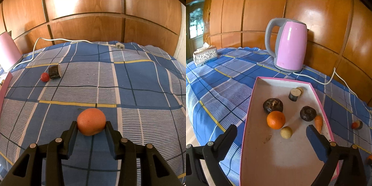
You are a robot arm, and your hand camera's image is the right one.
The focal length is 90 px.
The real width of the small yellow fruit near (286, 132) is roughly 2.4 cm.
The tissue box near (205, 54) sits 37.5 cm from the camera.
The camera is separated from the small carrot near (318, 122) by 18.8 cm.
